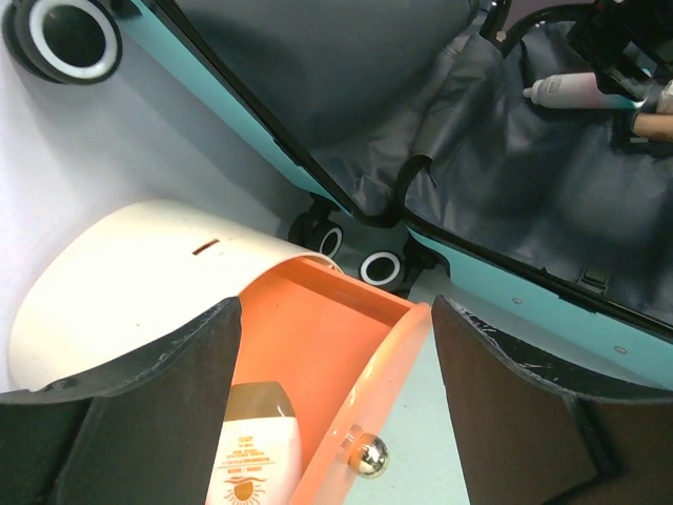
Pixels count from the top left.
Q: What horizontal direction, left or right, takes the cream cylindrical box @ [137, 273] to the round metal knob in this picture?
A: right
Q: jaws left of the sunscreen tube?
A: No.
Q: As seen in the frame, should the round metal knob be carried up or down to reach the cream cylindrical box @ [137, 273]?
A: up
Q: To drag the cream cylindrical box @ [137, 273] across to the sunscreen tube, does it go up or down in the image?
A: down
